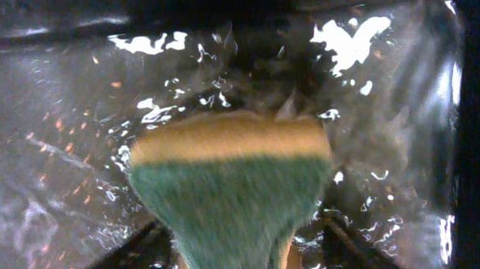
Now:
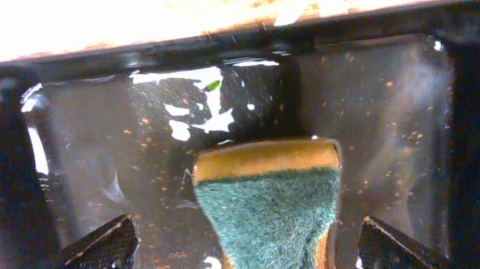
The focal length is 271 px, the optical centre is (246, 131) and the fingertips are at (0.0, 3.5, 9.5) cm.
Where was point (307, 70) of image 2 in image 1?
[282, 37]
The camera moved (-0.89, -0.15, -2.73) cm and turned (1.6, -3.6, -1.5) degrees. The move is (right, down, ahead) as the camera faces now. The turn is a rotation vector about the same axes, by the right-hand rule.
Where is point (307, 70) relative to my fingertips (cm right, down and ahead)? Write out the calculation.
In image 1: (282, 37)
Lens distortion: small
Corrected for the turn = (282, 37) rotated by (-1.6, 3.6, 1.5) degrees = (301, 46)
Disparity in y = 46 − 70 = -24 px
Pixels from centre = 46 − 131 = -85 px
Depth = (focal length × move down − pixels from centre × move ahead) / disparity = (271 × (-0.15) − (-85) × (-2.73)) / (-24) = (-40.65 − 232.05) / (-24) = -272.7 / (-24) = 11.4 cm
Right of the camera = (x − centre x) × depth / focal length = (307 − 246) × 11.4 / 271 = 2.6 cm
Down from the camera = (y − centre y) × depth / focal length = (70 − 131) × 11.4 / 271 = -2.6 cm
Offset = (right, down, depth) − fingertips = (2.6, -2.6, 11.4) − (0.0, 3.5, 9.5) = (2.6, -6.1, 1.9) cm
Between the fingers? no
